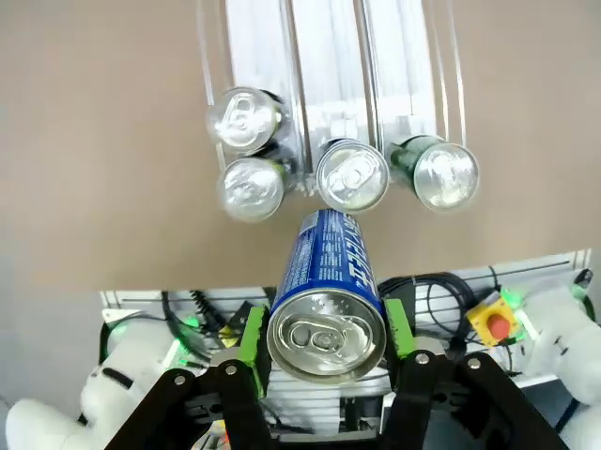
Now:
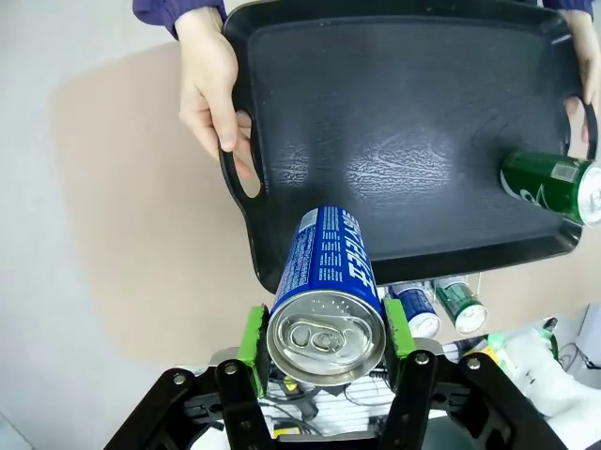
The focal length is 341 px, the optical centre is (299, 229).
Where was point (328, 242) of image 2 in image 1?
moved
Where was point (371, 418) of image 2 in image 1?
[342, 399]
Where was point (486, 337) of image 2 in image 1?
[498, 289]
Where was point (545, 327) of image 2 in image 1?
[576, 282]
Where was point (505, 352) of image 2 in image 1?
[525, 314]
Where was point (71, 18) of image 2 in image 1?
out of view
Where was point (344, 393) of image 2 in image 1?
hidden
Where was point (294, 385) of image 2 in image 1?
[234, 343]
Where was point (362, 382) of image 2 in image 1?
hidden
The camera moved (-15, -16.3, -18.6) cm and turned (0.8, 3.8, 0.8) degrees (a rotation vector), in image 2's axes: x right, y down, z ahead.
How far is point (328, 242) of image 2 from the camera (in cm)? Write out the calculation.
Match in image 1: it moved, so can't triangulate
Depth ≈ 17.6 cm
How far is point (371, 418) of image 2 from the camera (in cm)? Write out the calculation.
Match in image 1: (342, 399)
Lens distortion: too large to triangulate
Depth ≈ 85.9 cm
